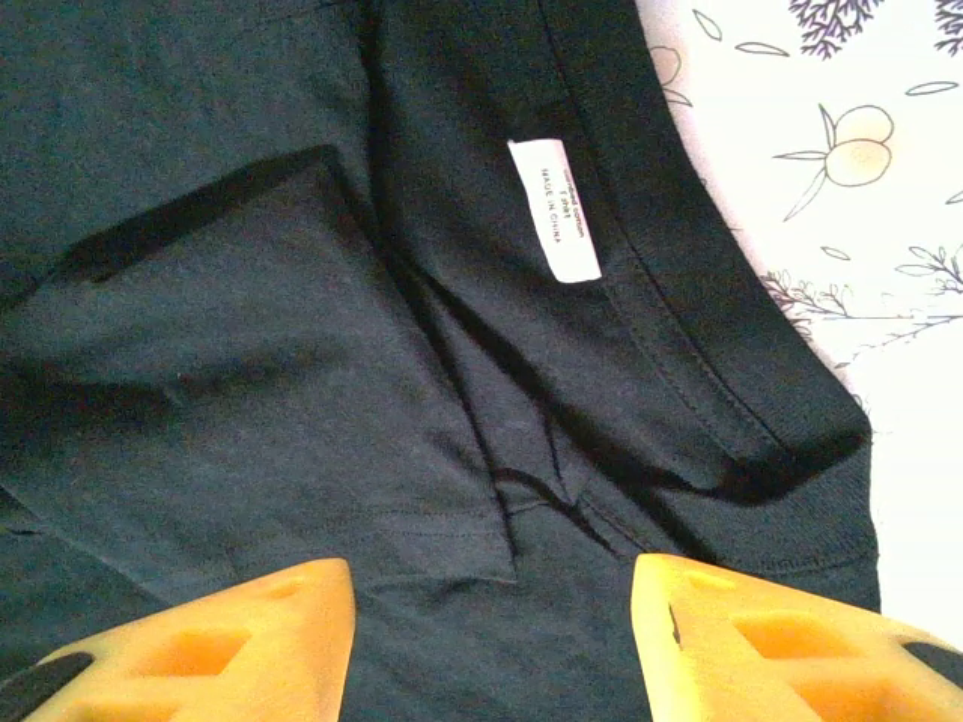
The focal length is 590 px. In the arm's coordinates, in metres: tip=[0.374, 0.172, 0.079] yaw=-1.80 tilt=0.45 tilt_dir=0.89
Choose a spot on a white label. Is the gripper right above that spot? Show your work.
White label: pixel (552, 208)
Spot straight below the gripper: (586, 448)
Gap right in the image ≈ -0.005 m
Gap up in the image ≈ 0.058 m
Image right, in the arm's axes = (cos(yaw), sin(yaw)) = (cos(-1.80), sin(-1.80)) = (-0.227, -0.974)
Image up, in the arm's axes = (-sin(yaw), cos(yaw)) = (0.974, -0.227)
Move = gap right × image right + gap up × image up = -0.005 × (-0.227, -0.974) + 0.058 × (0.974, -0.227) = (0.058, -0.008) m
New position = tip + move = (0.374, 0.172) + (0.058, -0.008) = (0.432, 0.164) m
Length of the move = √(0.058² + (-0.008)²) = 0.059 m
Lined up (within 0.02 m)? 0.059 ≥ 0.02, so no
